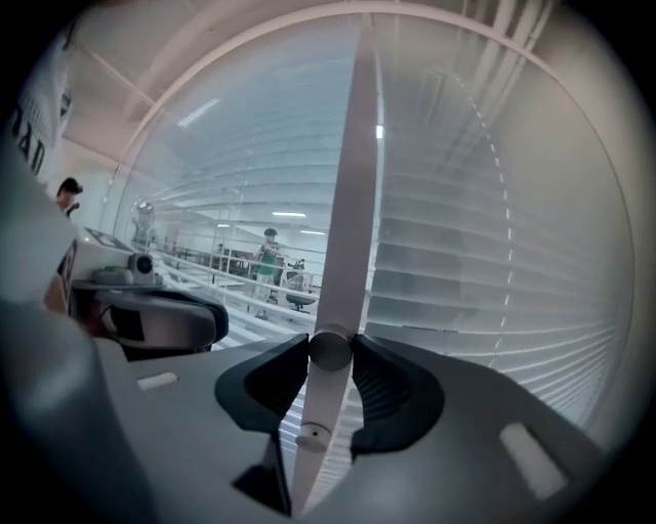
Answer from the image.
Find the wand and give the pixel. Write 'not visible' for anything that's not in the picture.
(347, 206)
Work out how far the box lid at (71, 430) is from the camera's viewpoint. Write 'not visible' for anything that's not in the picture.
not visible
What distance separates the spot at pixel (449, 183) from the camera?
About 5.0 inches.
